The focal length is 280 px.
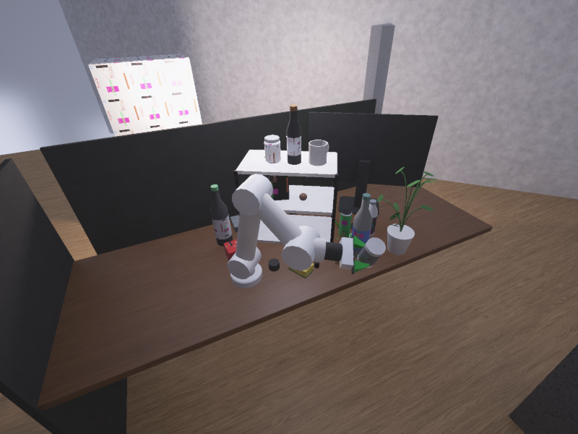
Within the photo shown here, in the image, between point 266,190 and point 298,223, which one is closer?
point 266,190

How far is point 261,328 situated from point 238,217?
2.487ft

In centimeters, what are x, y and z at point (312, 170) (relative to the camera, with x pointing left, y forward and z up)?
(-9.5, 114.5, 18.8)

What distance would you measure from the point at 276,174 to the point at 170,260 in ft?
2.023

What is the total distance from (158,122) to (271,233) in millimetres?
1547

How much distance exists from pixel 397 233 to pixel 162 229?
4.491ft

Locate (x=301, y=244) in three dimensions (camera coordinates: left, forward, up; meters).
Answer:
(-0.037, 0.839, -0.082)

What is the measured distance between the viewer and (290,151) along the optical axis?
1164 mm

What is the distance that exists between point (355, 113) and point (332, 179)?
35.6cm

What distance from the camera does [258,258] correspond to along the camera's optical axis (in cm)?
113.3

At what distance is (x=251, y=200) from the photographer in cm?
87.6

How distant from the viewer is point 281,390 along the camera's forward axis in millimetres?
1475

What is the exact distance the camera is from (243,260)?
1.070 meters

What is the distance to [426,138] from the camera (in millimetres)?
1324

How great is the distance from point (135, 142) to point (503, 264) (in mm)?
2647

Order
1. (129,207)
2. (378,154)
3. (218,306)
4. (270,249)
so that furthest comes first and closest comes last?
(129,207), (378,154), (270,249), (218,306)

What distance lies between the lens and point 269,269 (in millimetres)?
1206

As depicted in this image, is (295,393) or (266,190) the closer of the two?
(266,190)

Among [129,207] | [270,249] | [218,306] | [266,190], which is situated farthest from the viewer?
[129,207]

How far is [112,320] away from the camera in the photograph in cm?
102.1

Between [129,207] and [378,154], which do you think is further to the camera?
[129,207]

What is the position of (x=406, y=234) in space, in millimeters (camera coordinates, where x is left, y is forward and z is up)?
(-505, 1220, -76)

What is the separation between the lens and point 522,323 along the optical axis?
69.21 inches
